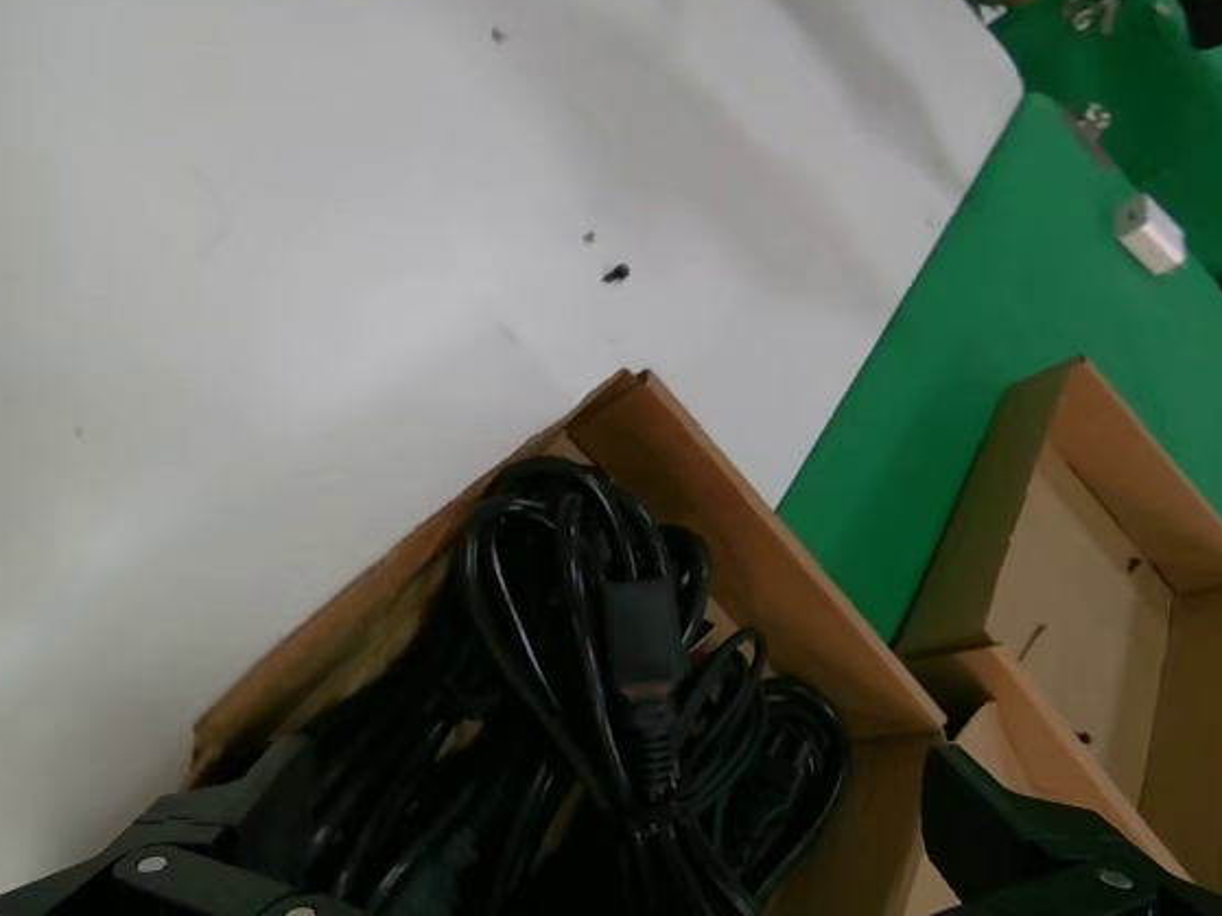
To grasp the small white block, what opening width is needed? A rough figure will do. Roughly 5 centimetres.
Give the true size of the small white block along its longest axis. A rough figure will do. Roughly 7 centimetres.
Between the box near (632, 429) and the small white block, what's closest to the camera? The box.
